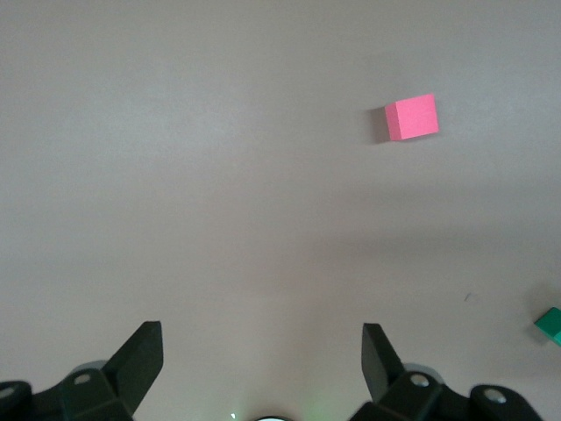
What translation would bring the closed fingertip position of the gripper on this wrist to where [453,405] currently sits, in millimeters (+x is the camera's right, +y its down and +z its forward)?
(61, -5, -64)

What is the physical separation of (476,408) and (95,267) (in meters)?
0.68

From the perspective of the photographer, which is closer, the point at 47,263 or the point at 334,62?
the point at 334,62

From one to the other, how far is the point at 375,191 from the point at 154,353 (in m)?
0.52

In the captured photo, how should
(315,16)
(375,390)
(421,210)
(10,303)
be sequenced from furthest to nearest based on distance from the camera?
(10,303)
(421,210)
(315,16)
(375,390)

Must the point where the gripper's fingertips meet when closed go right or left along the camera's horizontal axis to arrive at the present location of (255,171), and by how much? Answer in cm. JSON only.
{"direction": "left", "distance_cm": 3.9}

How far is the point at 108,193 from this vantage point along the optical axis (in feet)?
2.01

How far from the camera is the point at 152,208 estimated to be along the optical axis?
0.62 meters

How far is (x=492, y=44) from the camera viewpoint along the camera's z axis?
0.56 meters

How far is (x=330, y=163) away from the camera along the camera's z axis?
0.60 m

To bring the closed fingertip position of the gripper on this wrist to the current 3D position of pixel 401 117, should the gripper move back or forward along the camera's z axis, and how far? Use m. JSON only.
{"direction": "forward", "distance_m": 0.359}

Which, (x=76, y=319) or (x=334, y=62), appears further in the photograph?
(x=76, y=319)

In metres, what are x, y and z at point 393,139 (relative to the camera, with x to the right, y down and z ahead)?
(0.185, -0.126, 0.570)

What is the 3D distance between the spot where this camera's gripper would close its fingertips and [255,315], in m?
0.51

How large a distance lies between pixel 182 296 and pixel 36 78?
460mm

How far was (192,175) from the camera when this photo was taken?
604 millimetres

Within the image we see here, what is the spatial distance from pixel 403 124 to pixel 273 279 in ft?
1.15

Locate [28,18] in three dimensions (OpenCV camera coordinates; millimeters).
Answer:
(-422, -324, 561)

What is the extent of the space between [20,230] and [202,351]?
41.1 cm

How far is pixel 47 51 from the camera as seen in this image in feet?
1.87

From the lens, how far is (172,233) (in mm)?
625

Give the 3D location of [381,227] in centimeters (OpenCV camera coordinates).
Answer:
(17.9, 2.4, 61.6)

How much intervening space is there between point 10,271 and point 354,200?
664mm

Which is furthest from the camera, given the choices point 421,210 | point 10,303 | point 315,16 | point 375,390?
point 10,303

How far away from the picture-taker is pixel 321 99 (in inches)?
22.72

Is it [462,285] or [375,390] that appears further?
[462,285]

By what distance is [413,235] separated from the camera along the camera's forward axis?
24.31 inches
